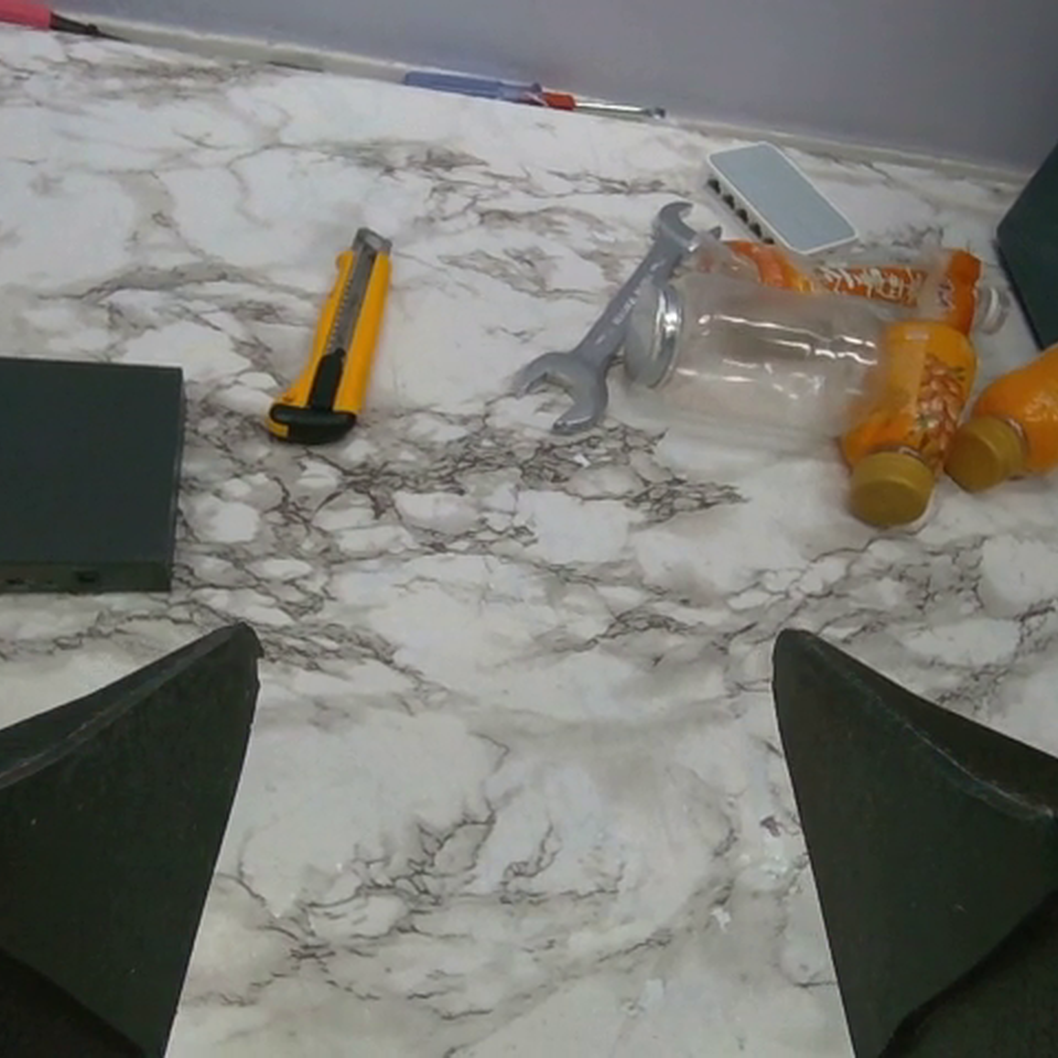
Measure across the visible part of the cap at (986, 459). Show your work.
True span ~ 3.8 cm
Opposite edges: (968, 421), (998, 482)
Apparent span = sqrt((998 - 968)**2 + (482 - 421)**2) = 68 px
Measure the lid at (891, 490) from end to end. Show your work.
True span ~ 3.9 cm
Opposite edges: (891, 452), (891, 525)
Apparent span = 525 - 452 = 73 px
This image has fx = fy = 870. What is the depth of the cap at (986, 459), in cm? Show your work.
Distance from the camera = focal length * true span / apparent span = 870 * 3.8 / 68 = 48.6 cm
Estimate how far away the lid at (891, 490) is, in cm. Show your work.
Distance from the camera = focal length * true span / apparent span = 870 * 3.9 / 73 = 46.5 cm
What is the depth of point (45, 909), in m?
0.087
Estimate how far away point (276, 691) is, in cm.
34.4
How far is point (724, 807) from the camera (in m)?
0.367
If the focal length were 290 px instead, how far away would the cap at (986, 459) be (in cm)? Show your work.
Distance from the camera = focal length * true span / apparent span = 290 * 3.8 / 68 = 16.2 cm
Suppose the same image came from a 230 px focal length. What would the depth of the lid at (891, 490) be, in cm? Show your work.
Distance from the camera = focal length * true span / apparent span = 230 * 3.9 / 73 = 12.3 cm
